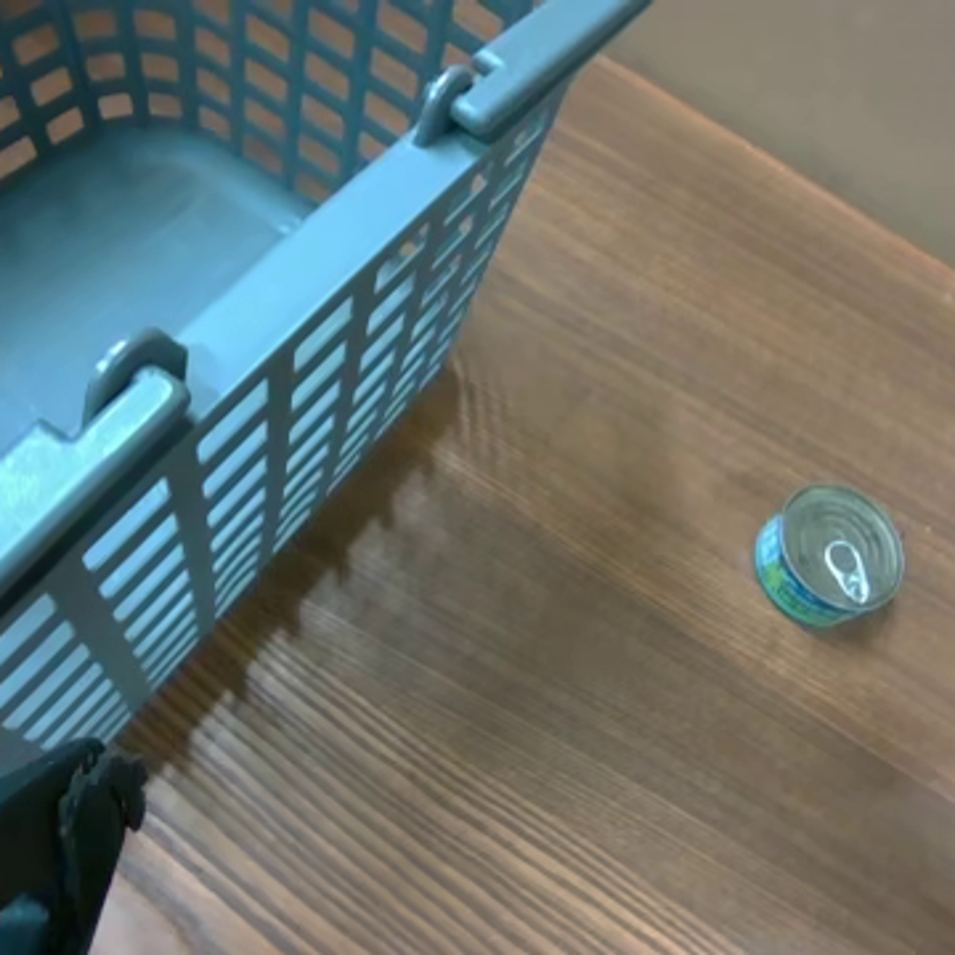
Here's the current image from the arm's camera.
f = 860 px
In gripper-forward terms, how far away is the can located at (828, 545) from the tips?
13.2 in.
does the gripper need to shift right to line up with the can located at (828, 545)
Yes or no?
Yes.
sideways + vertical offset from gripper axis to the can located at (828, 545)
Right 5.9 in and down 6.6 in.
